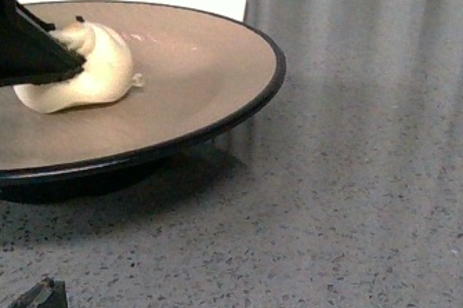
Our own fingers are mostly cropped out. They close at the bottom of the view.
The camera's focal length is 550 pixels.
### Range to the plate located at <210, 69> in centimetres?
approx. 30.4 centimetres

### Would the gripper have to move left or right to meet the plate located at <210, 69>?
left

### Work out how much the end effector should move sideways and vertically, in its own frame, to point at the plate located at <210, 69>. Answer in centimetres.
2.2 centimetres left, 3.3 centimetres down

